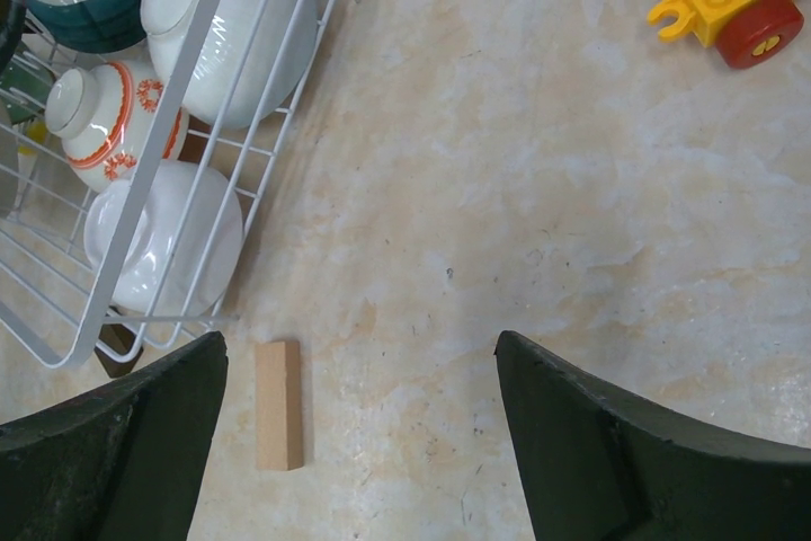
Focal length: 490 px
Operator: Is the fingertip distance to the wooden block located at 279,431 shorter than 30 centimeters?
Robot: yes
Operator: What advance is still needed to bring the fingertips level with the red-and-yellow toy?
Robot: 11.9 centimeters
Operator: How much lateral travel brings the tool tip in line with the red-and-yellow toy?
Robot: right by 15.5 centimeters
